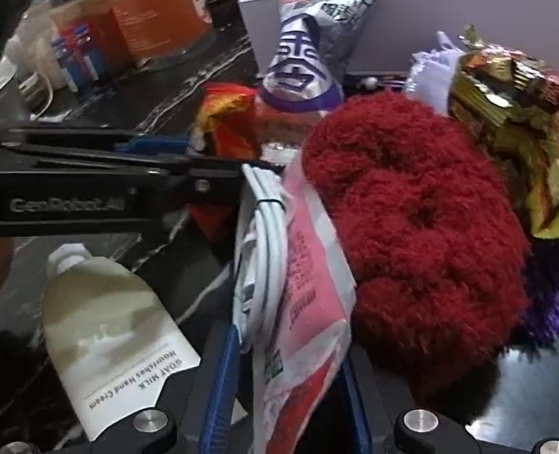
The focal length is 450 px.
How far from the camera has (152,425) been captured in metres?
0.076

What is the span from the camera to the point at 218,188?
0.563 feet

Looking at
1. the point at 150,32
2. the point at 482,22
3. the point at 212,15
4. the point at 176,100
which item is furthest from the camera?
the point at 212,15

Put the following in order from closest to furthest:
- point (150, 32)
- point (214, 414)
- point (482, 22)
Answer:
point (214, 414), point (482, 22), point (150, 32)

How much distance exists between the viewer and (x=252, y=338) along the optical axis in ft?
0.358

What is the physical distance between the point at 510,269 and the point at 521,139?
5.3cm

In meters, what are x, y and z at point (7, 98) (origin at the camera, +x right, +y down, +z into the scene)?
(-0.217, -0.101, 0.305)

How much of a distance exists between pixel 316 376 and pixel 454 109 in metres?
0.109

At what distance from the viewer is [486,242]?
0.336 ft

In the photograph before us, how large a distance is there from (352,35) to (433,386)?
0.197m

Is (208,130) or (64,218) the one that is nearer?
(64,218)

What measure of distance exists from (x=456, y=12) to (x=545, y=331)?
0.178 metres

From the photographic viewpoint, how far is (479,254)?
0.100 metres

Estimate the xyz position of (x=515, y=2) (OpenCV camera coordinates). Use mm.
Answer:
(126, -119, 197)

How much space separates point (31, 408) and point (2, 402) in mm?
20

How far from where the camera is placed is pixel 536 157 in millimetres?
128

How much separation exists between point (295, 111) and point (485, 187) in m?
0.119

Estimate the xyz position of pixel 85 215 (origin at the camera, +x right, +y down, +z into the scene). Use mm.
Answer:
(-55, -3, 121)

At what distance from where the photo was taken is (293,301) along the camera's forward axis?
10.3 centimetres

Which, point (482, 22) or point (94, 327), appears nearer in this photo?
point (94, 327)

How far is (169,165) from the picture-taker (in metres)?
0.152

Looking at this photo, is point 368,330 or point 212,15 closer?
point 368,330

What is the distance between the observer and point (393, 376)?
0.092 m
